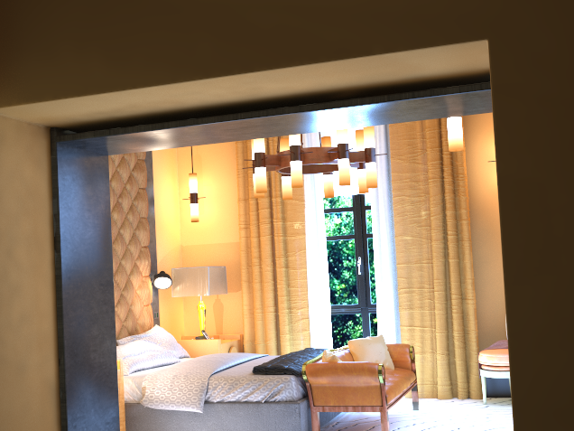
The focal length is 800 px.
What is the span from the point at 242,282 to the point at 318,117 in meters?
4.42

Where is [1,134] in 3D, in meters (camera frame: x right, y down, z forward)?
(-1.50, -0.42, 4.18)

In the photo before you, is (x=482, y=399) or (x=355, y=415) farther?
(x=482, y=399)

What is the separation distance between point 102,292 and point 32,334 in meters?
0.70

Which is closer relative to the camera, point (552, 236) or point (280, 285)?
point (552, 236)

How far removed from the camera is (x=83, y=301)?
15.5 ft

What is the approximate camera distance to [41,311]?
4377 millimetres

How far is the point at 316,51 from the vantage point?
3558 mm

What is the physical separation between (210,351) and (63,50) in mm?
4631

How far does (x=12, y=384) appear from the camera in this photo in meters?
4.09

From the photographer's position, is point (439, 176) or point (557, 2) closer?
point (557, 2)

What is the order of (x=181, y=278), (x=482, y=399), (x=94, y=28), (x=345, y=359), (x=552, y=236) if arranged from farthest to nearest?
(x=181, y=278) → (x=482, y=399) → (x=345, y=359) → (x=94, y=28) → (x=552, y=236)

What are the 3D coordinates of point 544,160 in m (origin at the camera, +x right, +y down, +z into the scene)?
(1.03, -0.22, 3.24)

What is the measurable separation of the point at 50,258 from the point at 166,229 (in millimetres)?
4159

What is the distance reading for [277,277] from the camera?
27.5 ft

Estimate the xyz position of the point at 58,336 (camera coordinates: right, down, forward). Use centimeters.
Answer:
(-130, 69, 451)

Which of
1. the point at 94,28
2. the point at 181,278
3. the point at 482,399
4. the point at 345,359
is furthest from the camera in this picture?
the point at 181,278

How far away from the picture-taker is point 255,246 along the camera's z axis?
27.8 feet

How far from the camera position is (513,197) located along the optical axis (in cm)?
327

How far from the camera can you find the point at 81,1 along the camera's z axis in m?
3.94

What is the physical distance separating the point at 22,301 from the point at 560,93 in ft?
9.36

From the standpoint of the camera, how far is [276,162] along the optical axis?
6.40m

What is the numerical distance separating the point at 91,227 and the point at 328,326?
3.94 m
